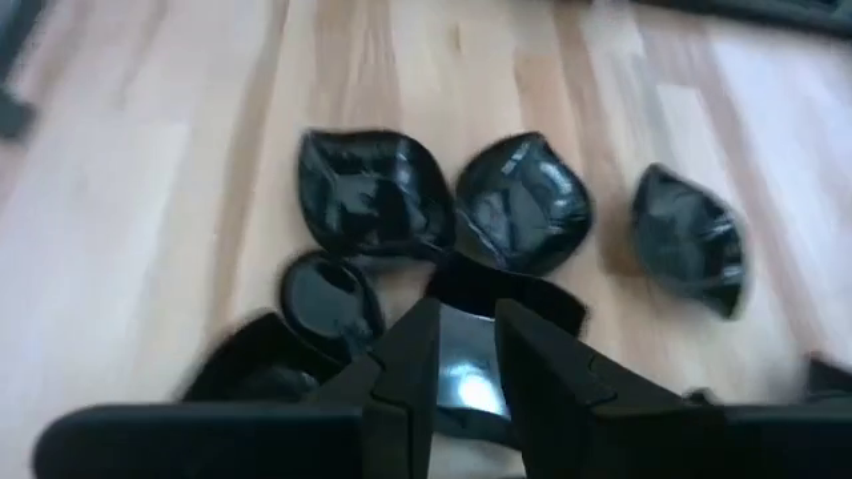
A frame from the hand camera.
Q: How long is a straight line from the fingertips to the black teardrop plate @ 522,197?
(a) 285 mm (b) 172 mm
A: (b)
